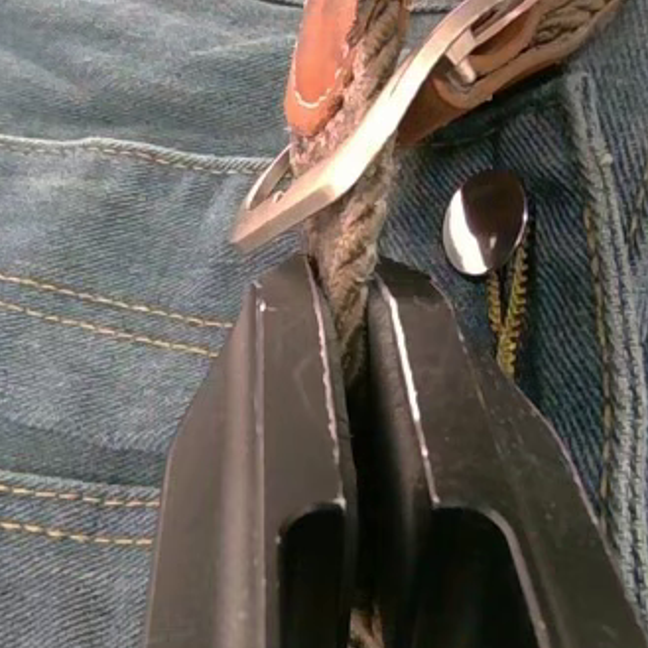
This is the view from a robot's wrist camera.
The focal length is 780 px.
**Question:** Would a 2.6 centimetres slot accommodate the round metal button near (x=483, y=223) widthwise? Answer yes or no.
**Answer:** yes

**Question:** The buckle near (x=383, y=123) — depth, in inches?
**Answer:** 3.4 inches from the camera.

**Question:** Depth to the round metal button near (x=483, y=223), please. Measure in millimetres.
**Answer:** Estimated at 117 millimetres.

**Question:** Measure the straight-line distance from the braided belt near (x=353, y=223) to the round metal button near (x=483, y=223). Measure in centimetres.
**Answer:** They're about 4.1 centimetres apart.

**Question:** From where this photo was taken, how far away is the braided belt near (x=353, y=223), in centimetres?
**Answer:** It's about 8.4 centimetres away.

